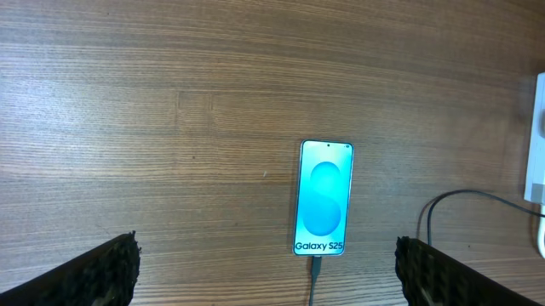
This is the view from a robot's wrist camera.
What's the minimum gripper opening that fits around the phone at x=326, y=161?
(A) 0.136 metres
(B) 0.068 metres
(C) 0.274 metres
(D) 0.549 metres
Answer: B
